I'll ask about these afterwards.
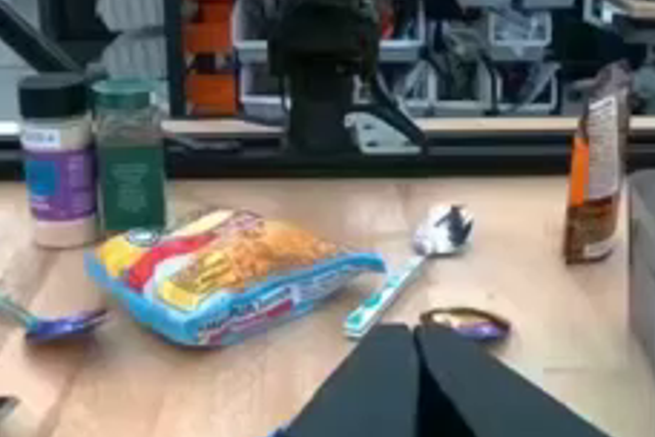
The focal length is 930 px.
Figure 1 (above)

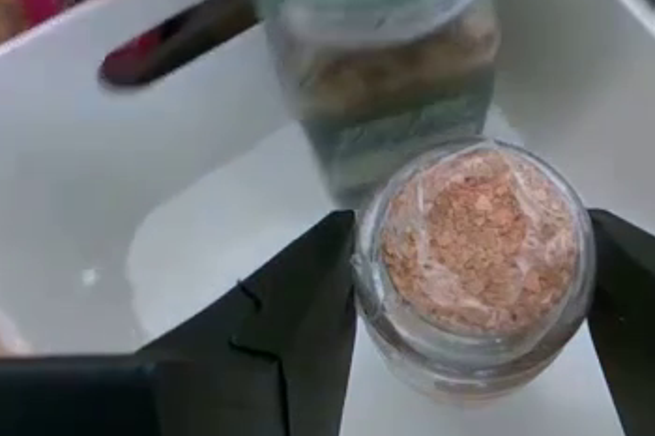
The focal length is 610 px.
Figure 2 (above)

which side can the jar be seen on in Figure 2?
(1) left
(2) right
2

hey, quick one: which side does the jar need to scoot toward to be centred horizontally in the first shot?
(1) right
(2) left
1

